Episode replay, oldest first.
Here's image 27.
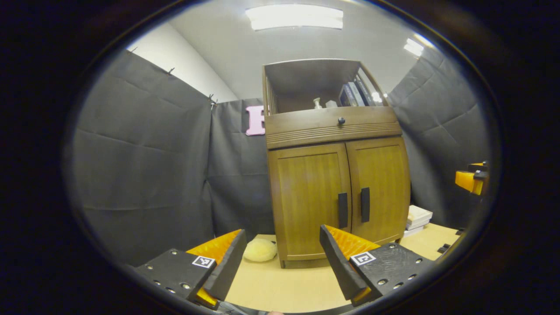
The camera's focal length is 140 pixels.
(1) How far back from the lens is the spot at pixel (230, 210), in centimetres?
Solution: 95.1
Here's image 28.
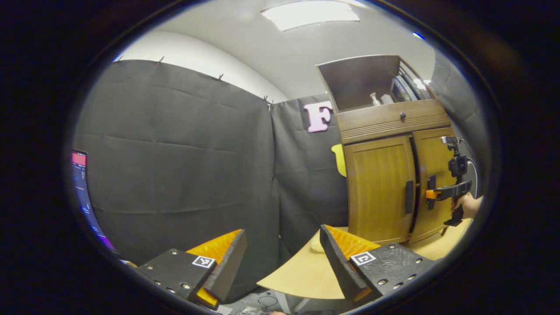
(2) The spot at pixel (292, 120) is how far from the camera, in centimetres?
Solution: 113.5
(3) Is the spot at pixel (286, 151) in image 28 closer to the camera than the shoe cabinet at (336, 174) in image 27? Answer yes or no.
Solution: no
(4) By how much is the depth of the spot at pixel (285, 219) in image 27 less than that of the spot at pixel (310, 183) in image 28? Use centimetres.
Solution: 57.0
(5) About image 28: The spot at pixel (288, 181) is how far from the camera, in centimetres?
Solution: 108.4
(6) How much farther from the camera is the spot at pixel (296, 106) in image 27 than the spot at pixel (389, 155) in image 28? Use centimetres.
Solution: 45.6
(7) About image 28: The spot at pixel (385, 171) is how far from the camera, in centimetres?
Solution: 38.6
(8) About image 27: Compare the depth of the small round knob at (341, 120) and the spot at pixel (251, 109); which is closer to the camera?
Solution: small round knob at (341, 120)
